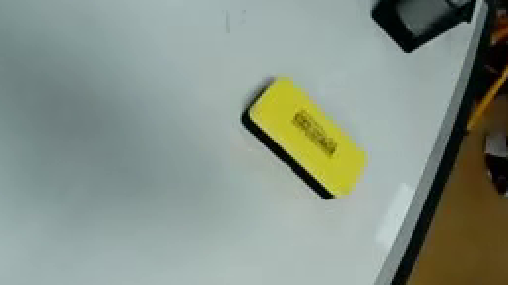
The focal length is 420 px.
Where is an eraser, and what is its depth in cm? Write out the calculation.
Location: (306, 136)
Edges: (258, 91), (354, 187)
Span in the image = sqrt((354 - 258)^2 + (187 - 91)^2) = 136 px
Actual span ≈ 11.5 cm
Depth = focal length * actual span / span in the image = 420 * 11.5 / 136 = 35.5 cm
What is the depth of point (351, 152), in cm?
36.1
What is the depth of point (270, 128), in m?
0.33
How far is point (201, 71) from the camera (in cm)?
33.6
